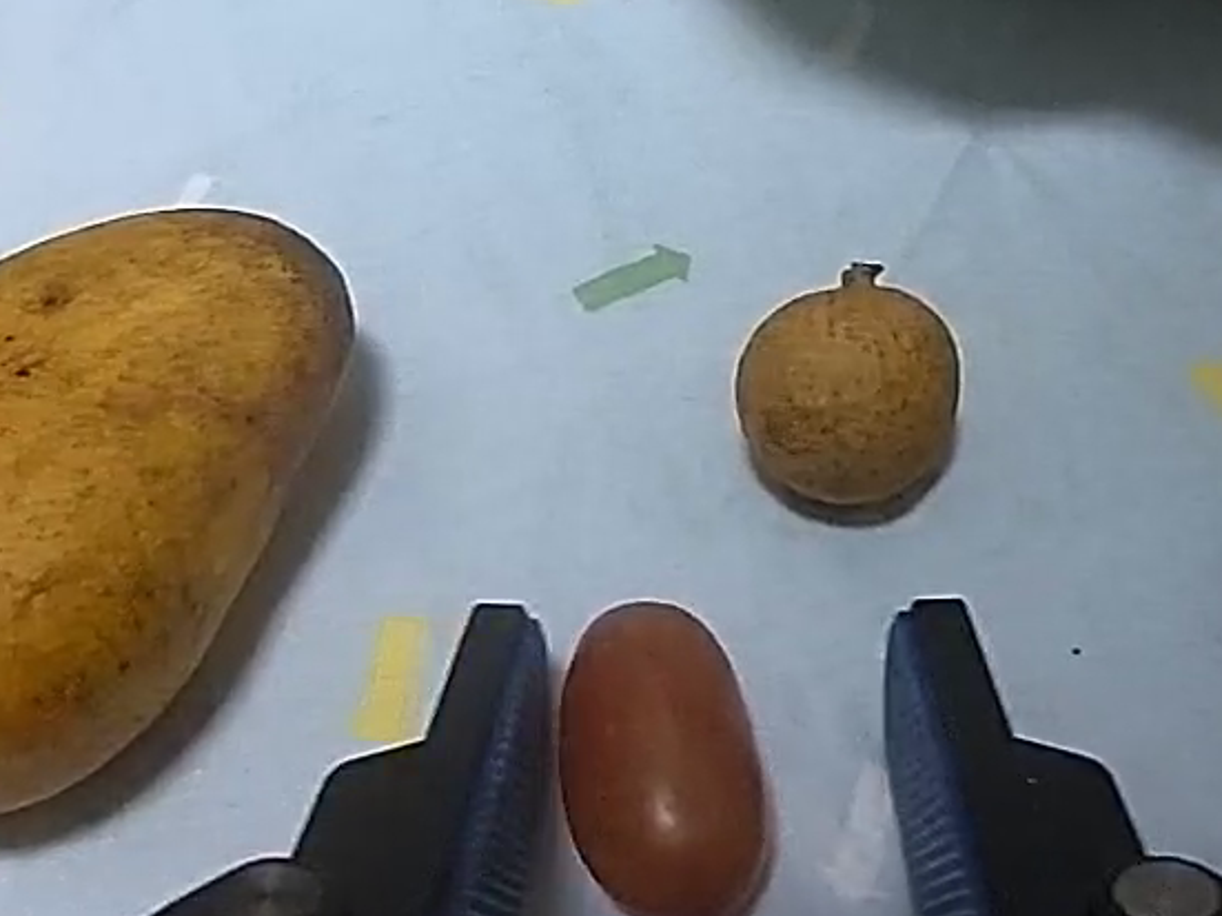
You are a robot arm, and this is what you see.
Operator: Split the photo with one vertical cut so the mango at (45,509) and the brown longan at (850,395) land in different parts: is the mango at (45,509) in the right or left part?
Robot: left
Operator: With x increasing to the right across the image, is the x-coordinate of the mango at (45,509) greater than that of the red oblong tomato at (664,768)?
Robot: no
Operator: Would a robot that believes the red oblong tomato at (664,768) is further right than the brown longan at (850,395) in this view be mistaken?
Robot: yes
